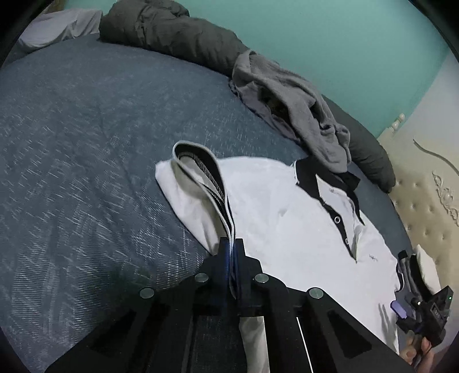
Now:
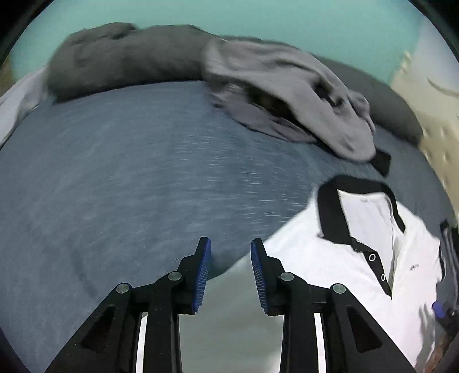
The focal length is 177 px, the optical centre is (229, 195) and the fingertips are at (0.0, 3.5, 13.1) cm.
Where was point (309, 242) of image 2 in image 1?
[288, 182]
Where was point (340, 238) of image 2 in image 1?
[312, 193]
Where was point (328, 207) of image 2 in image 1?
[304, 172]
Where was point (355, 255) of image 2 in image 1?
[324, 210]
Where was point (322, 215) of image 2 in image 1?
[298, 174]
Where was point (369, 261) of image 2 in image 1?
[335, 222]
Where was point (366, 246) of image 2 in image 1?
[332, 209]
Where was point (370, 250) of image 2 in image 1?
[335, 213]
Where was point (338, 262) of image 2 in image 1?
[310, 209]
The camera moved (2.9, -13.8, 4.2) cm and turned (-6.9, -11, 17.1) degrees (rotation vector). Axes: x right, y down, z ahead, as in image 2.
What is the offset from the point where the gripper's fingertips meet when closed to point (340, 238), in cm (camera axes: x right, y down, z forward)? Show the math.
In image 1: (312, 193)
Lens distortion: too large to triangulate
Depth: about 20.0 cm
Right of the camera: about 15.0 cm
Down from the camera: about 5.8 cm
Offset = (right, down, depth) - fingertips = (15.0, 5.8, 20.0) - (0.0, 3.5, 13.1) = (15.0, 2.3, 6.9) cm
Between the fingers? no
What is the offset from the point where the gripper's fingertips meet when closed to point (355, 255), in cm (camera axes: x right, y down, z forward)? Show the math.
In image 1: (324, 210)
Lens distortion: too large to triangulate
Depth: about 18.7 cm
Right of the camera: about 17.3 cm
Down from the camera: about 8.3 cm
Offset = (right, down, depth) - fingertips = (17.3, 8.3, 18.7) - (0.0, 3.5, 13.1) = (17.3, 4.8, 5.6) cm
Between the fingers? no
